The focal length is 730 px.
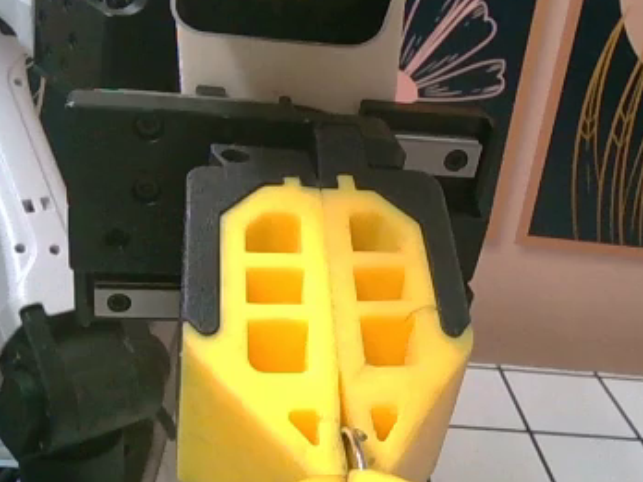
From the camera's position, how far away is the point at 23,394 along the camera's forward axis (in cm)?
37.7

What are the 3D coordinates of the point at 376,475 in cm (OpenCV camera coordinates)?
(0.7, 2.8, 8.8)

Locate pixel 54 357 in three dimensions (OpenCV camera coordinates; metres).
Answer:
(-0.139, 0.061, 0.381)

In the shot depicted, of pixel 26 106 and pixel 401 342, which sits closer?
pixel 401 342

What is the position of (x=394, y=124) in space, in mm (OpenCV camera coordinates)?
(18, -28, 175)

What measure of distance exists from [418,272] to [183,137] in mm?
58

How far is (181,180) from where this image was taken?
0.16 m

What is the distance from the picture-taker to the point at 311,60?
6.28 inches

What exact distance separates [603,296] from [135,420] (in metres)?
0.54

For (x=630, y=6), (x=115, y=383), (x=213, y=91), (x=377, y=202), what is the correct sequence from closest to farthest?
(x=377, y=202) < (x=213, y=91) < (x=115, y=383) < (x=630, y=6)

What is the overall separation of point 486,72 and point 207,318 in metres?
0.62

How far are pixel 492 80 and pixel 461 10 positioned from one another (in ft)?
0.24

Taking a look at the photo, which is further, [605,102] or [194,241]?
[605,102]

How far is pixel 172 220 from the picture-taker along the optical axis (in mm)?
165

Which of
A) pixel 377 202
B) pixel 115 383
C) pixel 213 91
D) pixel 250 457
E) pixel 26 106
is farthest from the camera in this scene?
pixel 26 106

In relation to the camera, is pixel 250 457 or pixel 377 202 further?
pixel 377 202

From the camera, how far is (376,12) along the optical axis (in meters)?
0.14

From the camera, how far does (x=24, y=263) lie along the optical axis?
0.40 metres

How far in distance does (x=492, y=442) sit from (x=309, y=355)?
52.0cm

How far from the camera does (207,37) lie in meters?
0.16

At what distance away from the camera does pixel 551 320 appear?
2.540 feet

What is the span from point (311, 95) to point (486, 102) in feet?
1.84

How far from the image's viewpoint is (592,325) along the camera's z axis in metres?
0.78
